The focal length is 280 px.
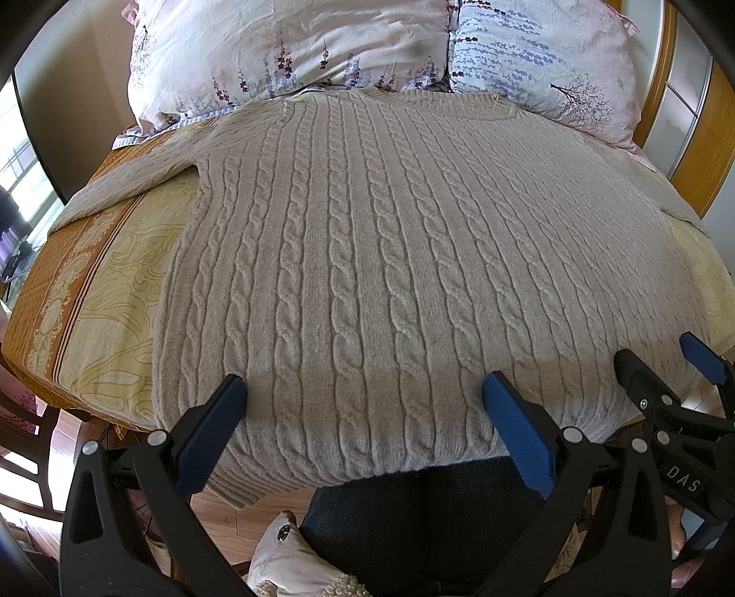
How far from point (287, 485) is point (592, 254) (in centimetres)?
23.3

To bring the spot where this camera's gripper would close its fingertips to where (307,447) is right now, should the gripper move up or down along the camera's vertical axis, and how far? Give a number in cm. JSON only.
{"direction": "down", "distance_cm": 2.5}

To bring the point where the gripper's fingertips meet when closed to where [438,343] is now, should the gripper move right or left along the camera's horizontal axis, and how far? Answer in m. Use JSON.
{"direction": "right", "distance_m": 0.032}

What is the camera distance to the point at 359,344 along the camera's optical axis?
0.120m

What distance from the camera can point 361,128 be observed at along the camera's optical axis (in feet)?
0.795

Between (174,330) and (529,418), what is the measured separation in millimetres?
160

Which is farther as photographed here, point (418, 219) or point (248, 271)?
point (418, 219)

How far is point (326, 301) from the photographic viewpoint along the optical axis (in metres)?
0.132

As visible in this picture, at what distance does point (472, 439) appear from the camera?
0.336ft

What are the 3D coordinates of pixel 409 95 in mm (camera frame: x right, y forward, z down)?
(61, 313, -282)

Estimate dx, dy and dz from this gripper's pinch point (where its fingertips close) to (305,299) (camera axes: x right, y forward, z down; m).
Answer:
(-0.029, 0.002, -0.035)

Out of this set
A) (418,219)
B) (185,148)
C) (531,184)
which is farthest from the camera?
(185,148)

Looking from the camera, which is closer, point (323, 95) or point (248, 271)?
point (248, 271)

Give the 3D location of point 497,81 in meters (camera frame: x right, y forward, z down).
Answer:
(0.189, 0.282, -0.314)

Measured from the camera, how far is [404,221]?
16.1 centimetres

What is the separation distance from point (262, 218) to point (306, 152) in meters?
0.089

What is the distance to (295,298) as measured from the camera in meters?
0.132

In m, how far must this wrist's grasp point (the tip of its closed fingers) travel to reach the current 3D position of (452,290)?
0.058

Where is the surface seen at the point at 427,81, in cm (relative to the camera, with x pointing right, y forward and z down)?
(8.9, 31.3, -31.6)

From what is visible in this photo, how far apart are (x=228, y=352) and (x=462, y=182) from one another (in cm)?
18.7

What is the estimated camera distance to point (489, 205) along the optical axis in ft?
0.563

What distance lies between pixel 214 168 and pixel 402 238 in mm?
163

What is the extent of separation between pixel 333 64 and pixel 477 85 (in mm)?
206

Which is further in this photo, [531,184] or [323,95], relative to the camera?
[323,95]

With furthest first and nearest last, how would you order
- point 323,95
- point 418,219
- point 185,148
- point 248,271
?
point 323,95 > point 185,148 > point 418,219 > point 248,271

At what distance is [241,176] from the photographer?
0.186 meters

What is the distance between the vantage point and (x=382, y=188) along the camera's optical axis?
0.181 m
